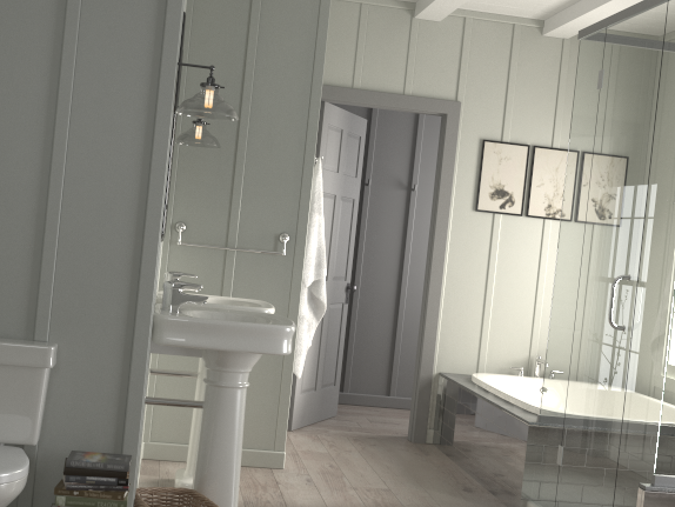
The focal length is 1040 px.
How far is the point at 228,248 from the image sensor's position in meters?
5.38

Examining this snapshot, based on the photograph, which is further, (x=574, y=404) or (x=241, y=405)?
(x=574, y=404)

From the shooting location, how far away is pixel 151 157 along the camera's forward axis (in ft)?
11.9

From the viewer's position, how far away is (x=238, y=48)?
5.41 meters

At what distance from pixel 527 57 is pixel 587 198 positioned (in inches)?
87.8

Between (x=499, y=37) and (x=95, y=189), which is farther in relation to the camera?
(x=499, y=37)

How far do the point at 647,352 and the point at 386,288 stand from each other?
13.2 feet

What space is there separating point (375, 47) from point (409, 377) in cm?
269

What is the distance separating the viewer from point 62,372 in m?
3.59

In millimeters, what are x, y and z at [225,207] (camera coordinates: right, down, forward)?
(-587, -240, 5424)

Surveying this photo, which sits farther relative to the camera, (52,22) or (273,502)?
(273,502)

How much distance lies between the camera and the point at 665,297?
3.91 m

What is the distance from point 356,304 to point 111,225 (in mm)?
4426

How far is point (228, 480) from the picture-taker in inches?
159

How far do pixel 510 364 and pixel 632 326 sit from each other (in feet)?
8.66

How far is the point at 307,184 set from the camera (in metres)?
5.48

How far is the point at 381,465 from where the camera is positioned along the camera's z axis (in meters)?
5.87

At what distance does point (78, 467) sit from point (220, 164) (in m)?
2.32

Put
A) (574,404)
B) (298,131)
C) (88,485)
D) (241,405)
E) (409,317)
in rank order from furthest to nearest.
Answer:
(409,317) > (298,131) > (574,404) > (241,405) > (88,485)

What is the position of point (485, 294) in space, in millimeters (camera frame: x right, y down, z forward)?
(950, 266, 6721)

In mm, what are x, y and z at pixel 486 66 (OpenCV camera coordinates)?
(952, -1196, 6679)

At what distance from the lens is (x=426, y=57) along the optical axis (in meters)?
6.61

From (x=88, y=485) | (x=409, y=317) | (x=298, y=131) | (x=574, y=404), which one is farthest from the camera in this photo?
(x=409, y=317)
